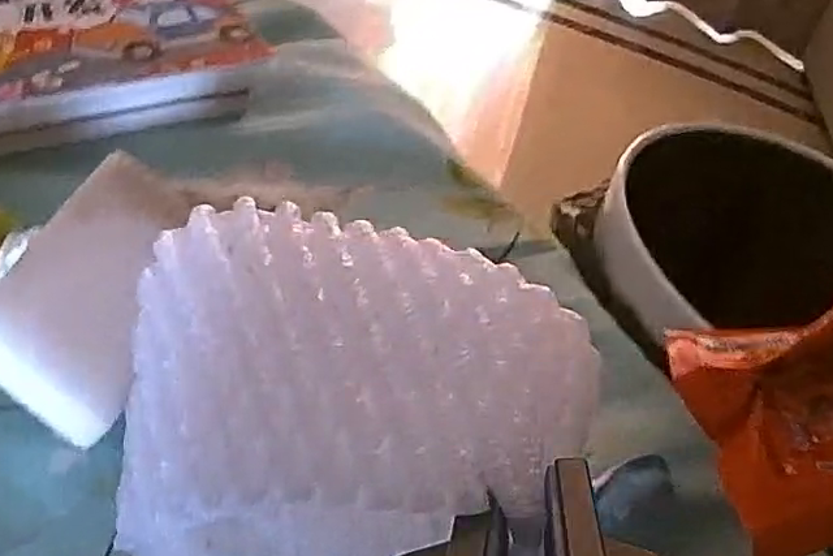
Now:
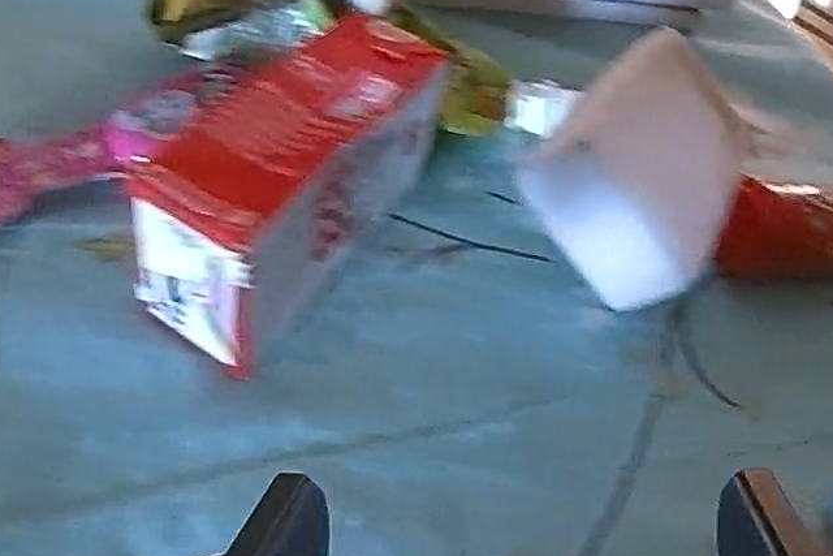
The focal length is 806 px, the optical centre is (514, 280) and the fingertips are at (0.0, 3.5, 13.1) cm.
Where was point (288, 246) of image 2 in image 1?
out of view
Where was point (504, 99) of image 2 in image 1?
out of view
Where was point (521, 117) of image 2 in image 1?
[12, 270]
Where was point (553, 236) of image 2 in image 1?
[10, 392]
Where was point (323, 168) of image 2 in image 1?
out of view
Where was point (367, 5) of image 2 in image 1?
out of view
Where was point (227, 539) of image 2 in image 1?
out of view
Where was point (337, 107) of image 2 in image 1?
out of view
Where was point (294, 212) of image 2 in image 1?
out of view
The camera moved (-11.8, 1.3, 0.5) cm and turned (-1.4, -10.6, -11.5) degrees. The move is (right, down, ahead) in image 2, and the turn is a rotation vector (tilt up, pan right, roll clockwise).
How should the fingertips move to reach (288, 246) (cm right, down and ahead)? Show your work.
Same point in image 1: out of view, so can't triangulate
Estimated depth ≈ 16.4 cm
Right of the camera = (x − centre x) × depth / focal length = (288 − 514) × 16.4 / 806 = -4.6 cm
Down from the camera = (y − centre y) × depth / focal length = (246 − 280) × 16.4 / 806 = -0.7 cm
From the fingertips = (right, down, depth) − fingertips = (-4.6, -0.7, 16.4) − (0.0, 3.5, 13.1) = (-4.6, -4.2, 3.3) cm
Would closing now pinch that exact spot? no
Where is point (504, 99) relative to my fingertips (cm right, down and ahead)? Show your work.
Same point in image 1: out of view, so can't triangulate
Estimated depth ≈ 24.4 cm
Right of the camera = (x − centre x) × depth / focal length = (504 − 514) × 24.4 / 806 = -0.3 cm
Down from the camera = (y − centre y) × depth / focal length = (99 − 280) × 24.4 / 806 = -5.5 cm
From the fingertips = (right, down, depth) − fingertips = (-0.3, -5.5, 24.4) − (0.0, 3.5, 13.1) = (-0.3, -9.0, 11.3) cm
Would closing now pinch that exact spot? no
